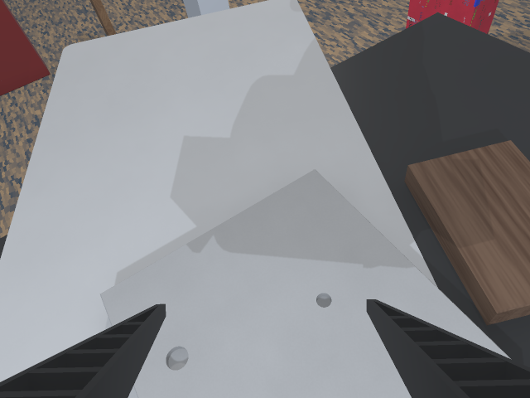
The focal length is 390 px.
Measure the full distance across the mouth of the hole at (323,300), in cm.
0.7

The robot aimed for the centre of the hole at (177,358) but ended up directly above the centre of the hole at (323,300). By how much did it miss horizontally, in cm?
7.4

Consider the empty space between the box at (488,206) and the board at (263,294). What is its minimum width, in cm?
1.0

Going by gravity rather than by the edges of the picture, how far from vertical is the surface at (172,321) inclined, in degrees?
90

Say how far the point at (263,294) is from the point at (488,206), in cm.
12.6

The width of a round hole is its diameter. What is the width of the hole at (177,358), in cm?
1.1

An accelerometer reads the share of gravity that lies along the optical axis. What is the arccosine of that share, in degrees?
39

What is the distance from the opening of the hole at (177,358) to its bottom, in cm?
0.4

